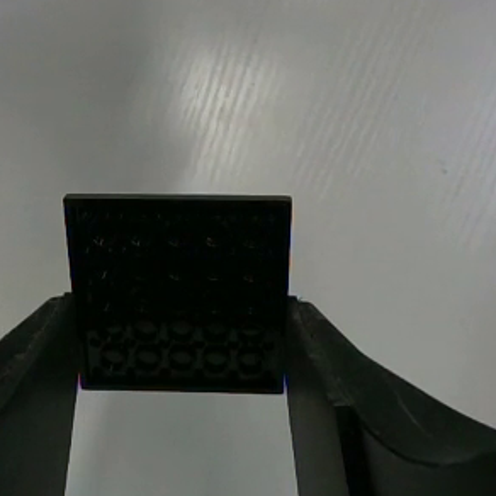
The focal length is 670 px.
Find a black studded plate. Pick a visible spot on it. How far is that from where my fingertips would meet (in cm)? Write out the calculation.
Where the fingertips would meet: at (183, 316), depth ≈ 14.9 cm
Black studded plate: at (179, 276), depth ≈ 14.4 cm
Ahead = object depth - fingertip depth = 14.4 - 14.9 = -0.5 cm
Right of the fingertips ≈ -0.1 cm
Down from the fingertips ≈ -0.9 cm
Distance = √(ahead² + right² + down²) = √((-0.5)² + (-0.1)² + (-0.9)²) = 1.0 cm
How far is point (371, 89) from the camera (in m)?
0.30
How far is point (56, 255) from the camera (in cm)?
30.2
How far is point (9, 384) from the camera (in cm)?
9.4
